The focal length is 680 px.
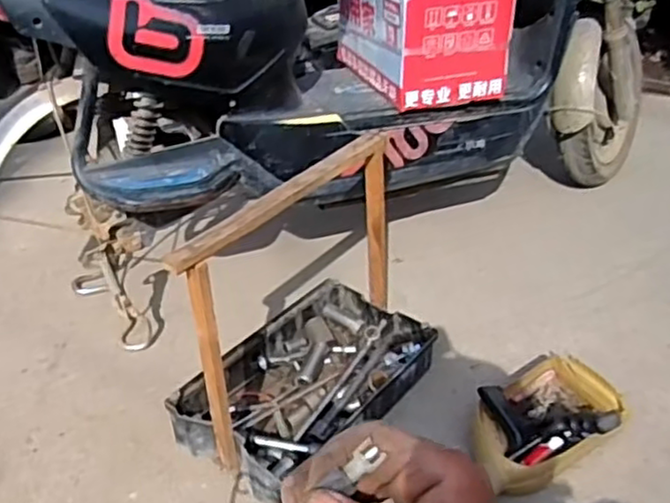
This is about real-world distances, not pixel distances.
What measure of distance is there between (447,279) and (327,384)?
14.75 inches

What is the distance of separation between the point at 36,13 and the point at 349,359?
0.66 meters

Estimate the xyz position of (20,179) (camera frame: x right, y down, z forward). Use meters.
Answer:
(-0.733, -0.166, 1.536)

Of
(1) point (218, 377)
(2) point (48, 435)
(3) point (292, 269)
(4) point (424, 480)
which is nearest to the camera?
(4) point (424, 480)

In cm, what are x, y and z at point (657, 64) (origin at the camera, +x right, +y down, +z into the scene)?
(90.6, -52.8, 198.1)

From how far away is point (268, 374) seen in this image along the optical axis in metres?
1.08

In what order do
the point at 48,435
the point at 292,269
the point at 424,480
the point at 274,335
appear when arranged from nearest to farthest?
1. the point at 424,480
2. the point at 48,435
3. the point at 274,335
4. the point at 292,269

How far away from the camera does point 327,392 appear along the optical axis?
1.04 m

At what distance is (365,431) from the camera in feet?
1.03

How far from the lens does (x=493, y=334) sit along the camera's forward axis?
1176mm

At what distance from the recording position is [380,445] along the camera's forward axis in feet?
1.02

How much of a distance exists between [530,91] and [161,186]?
0.67 metres

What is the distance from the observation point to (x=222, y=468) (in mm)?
926

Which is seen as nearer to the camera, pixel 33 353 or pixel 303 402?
pixel 303 402

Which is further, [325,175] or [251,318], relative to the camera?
[251,318]

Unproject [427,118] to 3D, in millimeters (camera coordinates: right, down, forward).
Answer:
(153, -222, 1150)

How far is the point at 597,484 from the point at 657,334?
348mm

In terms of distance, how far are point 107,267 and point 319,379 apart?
1.226 ft

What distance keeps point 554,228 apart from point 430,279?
1.108 feet

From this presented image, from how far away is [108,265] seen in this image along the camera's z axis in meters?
1.04

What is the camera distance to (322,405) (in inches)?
40.12

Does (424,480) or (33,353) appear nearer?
(424,480)

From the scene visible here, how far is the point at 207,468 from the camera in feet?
3.09
